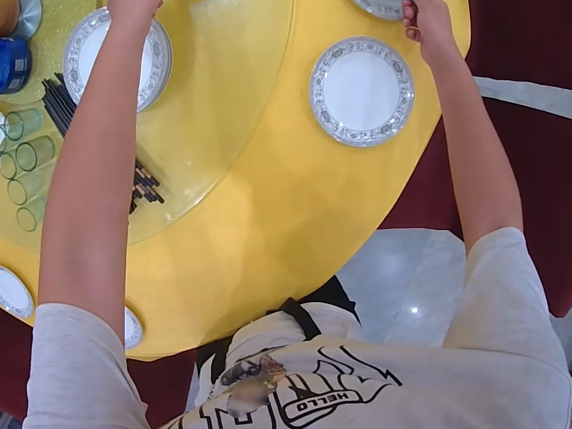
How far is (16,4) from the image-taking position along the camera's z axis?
1.114 ft

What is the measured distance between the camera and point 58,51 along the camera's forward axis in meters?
0.402

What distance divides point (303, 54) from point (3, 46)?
1.694 feet

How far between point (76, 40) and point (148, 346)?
0.674 metres

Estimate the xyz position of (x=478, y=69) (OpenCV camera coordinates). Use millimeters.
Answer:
(534, -372, 719)

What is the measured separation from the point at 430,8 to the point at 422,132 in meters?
0.231

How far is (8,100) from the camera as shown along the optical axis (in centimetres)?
43.7

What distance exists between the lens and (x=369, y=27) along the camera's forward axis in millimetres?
461

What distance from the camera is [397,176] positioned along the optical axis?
56.9 centimetres

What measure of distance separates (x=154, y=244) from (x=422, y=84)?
0.565 metres

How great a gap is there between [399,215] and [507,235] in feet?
1.851

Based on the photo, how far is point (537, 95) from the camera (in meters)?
1.202

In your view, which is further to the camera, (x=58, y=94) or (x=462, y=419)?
(x=58, y=94)

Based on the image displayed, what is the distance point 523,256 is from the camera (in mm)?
282

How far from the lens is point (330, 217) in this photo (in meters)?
0.582

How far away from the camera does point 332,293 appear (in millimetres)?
663

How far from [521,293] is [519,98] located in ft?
5.006

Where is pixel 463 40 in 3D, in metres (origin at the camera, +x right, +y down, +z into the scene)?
(0.329, -0.297, 0.469)

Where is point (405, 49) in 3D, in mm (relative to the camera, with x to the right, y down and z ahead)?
(209, -271, 479)
